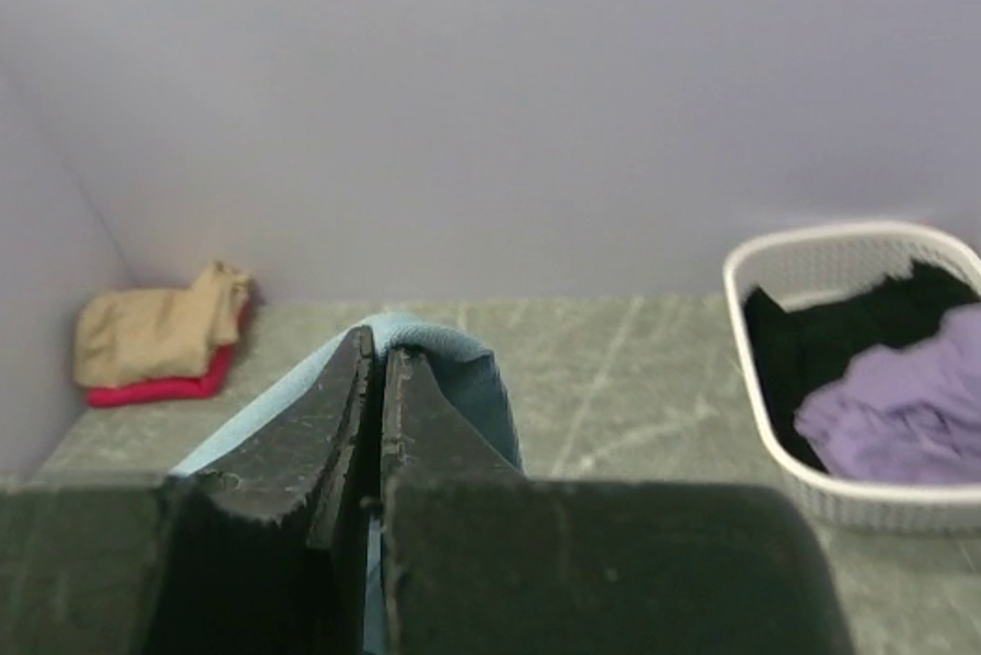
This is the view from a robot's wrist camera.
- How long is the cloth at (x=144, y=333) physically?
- 25.0 centimeters
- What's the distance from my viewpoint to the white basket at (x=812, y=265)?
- 84.4 centimeters
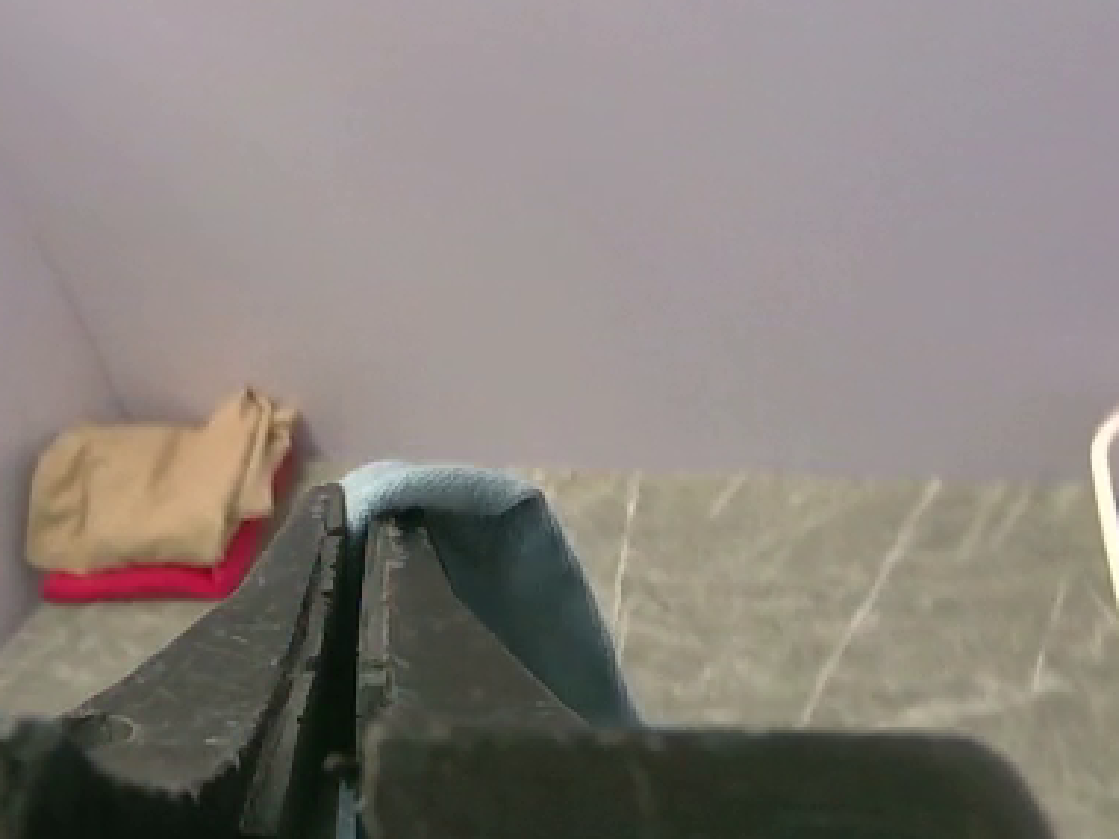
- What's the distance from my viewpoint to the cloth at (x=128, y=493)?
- 112.0 centimeters
